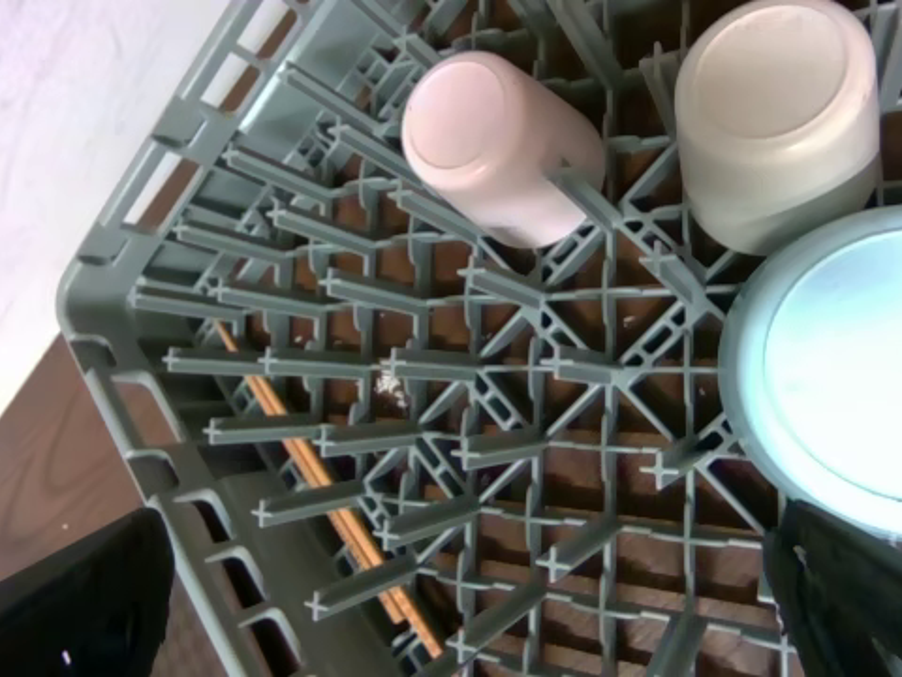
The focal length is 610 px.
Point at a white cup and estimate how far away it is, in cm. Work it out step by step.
Location: (777, 102)
Edge pixels: (679, 133), (877, 120)
Span in pixels = sqrt((877 - 679)**2 + (133 - 120)**2) = 198 px
True span ~ 6.2 cm
Distance from the camera = focal length * true span / span in pixels = 610 * 6.2 / 198 = 19.1 cm
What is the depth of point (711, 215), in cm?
24.7
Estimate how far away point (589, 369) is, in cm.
27.8
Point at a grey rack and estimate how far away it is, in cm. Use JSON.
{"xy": [356, 292], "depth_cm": 31.9}
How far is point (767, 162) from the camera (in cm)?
19.3
